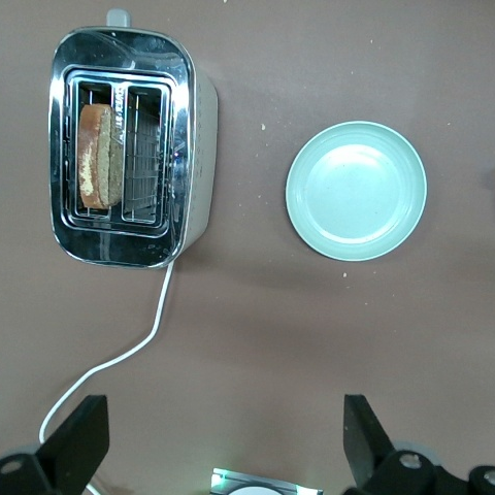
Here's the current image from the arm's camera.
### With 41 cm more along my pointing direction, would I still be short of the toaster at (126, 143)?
no

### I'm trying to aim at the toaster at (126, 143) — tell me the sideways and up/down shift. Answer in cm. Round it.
12 cm to the left, then 15 cm up

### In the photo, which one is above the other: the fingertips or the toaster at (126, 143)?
the toaster at (126, 143)

